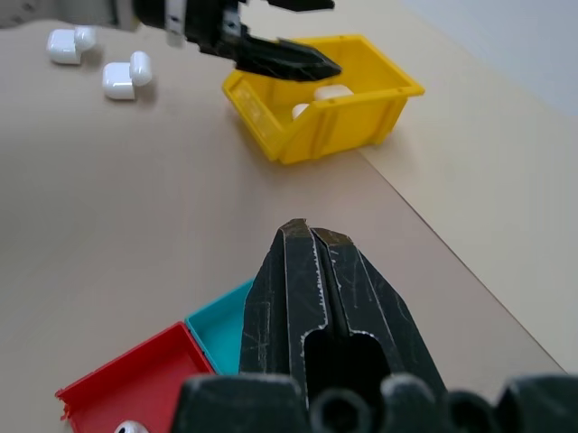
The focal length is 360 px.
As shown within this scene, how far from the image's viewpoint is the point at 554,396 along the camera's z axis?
0.139 ft

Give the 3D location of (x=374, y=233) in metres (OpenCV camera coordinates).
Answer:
(0.081, 0.017, 0.322)

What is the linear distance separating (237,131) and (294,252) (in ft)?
1.050

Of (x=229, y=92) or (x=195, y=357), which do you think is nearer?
(x=195, y=357)

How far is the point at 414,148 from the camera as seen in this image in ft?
1.357

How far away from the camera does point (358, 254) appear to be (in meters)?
0.072

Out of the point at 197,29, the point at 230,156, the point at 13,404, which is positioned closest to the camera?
the point at 13,404

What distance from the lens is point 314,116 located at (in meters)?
0.309

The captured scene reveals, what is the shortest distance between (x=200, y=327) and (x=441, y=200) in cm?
27.1

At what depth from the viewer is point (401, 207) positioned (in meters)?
0.349

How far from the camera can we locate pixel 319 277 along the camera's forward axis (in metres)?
0.067

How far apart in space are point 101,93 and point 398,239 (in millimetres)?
339

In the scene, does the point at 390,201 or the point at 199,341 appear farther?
the point at 390,201

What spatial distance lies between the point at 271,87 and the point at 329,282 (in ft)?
1.164

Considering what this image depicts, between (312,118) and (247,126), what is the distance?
7.2 centimetres

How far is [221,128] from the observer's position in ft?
1.219

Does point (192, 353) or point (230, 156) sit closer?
point (192, 353)

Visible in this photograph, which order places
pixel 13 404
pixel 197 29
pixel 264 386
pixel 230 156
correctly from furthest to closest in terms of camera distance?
pixel 230 156
pixel 197 29
pixel 13 404
pixel 264 386

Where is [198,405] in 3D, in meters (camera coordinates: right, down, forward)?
(-0.011, 0.024, 0.044)

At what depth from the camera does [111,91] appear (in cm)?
35.8

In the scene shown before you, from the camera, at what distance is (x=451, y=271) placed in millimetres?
308

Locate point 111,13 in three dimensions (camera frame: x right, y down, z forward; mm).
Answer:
(-121, -141, 248)

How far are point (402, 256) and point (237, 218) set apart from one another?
14.7 cm
